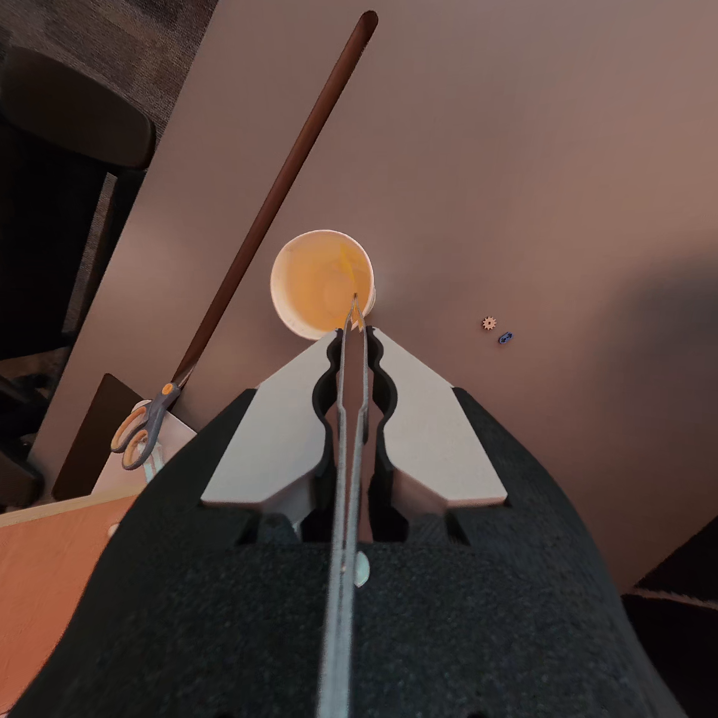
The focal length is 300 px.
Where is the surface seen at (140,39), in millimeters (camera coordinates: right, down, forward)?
(-768, -1127, 1061)

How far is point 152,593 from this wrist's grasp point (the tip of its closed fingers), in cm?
12.1

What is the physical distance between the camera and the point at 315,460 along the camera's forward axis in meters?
0.072

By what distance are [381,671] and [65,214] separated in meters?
0.872

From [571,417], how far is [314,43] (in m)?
0.489

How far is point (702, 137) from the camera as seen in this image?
27.3 cm

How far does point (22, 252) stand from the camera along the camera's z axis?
1.856 feet

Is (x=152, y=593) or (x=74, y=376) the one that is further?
(x=74, y=376)

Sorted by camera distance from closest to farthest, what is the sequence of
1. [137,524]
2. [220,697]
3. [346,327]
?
1. [220,697]
2. [137,524]
3. [346,327]

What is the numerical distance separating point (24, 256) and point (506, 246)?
0.833 m

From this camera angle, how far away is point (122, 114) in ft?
1.213

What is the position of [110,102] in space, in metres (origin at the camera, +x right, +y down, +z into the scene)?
(-0.304, -0.314, 0.369)

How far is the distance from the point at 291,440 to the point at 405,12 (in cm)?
43.9

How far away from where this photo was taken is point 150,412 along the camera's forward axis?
1.316 feet

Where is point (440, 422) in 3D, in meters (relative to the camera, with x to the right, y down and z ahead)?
(0.022, 0.017, 0.083)

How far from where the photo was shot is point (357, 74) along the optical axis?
0.320m

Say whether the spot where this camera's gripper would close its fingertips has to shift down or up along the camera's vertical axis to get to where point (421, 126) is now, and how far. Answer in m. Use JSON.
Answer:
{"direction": "up", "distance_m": 0.229}

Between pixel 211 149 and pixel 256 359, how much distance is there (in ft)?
0.846

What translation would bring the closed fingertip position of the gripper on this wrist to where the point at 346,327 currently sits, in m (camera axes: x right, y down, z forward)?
(-0.006, -0.002, 0.001)

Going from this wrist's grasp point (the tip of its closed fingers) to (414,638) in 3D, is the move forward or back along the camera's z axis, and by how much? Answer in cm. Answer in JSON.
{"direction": "back", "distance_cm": 11.0}

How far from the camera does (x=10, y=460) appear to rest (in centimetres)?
46.7

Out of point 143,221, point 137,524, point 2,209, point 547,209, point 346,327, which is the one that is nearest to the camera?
point 137,524

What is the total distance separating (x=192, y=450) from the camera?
0.075 m

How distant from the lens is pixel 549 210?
304mm

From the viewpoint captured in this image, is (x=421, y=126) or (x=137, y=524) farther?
(x=421, y=126)

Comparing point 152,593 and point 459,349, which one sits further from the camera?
point 459,349

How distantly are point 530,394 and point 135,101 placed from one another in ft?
5.240
